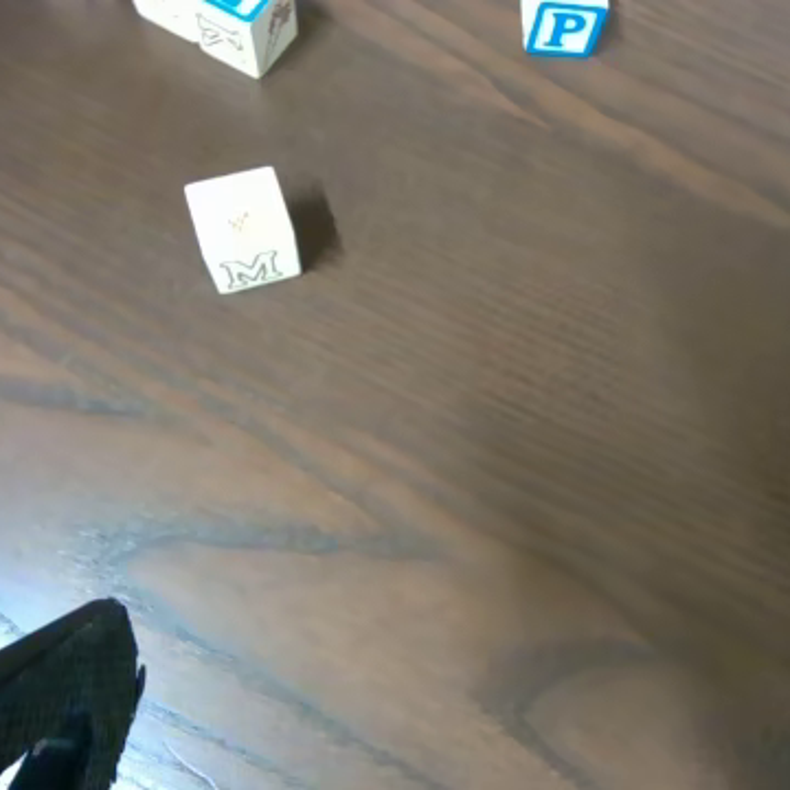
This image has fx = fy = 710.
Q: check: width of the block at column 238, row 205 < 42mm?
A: Yep.
